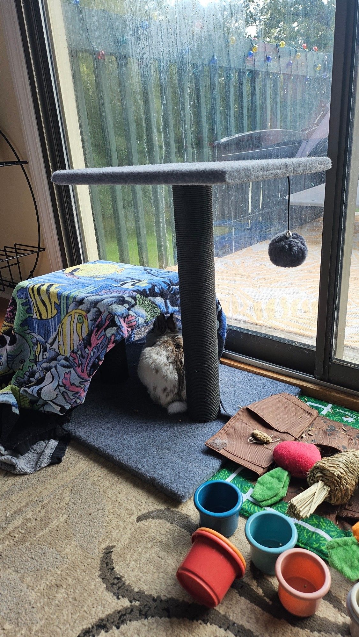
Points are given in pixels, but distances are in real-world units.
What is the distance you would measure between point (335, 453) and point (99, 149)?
1728 millimetres

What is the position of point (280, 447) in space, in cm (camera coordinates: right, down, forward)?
(30, 38, 127)

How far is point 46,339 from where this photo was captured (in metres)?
1.67

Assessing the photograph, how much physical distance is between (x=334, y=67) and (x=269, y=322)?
936 mm

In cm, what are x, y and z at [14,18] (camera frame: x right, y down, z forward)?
(-77, -141, 201)

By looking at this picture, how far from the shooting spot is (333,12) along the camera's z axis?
1299 mm

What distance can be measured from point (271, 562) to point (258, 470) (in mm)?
314

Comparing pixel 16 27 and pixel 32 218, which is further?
pixel 32 218

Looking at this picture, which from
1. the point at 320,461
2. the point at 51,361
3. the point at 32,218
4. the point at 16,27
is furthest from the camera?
the point at 32,218

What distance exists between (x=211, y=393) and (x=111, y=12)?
5.43 feet

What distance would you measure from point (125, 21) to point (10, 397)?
5.26 ft

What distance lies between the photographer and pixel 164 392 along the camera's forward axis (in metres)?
1.51

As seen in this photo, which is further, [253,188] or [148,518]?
[253,188]

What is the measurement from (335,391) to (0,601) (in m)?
1.22

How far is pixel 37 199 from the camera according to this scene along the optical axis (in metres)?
2.36

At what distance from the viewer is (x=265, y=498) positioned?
45.4 inches

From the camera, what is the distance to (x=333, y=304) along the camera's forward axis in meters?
1.54

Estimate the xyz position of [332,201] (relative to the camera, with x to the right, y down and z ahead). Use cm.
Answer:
(51, -39, 143)

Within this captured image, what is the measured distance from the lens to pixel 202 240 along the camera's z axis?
4.22 feet

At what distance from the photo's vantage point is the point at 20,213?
2.64m

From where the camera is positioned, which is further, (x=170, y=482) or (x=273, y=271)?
(x=273, y=271)

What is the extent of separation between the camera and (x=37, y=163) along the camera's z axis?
2.24 m

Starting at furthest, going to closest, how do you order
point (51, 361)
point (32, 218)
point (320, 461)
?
point (32, 218), point (51, 361), point (320, 461)
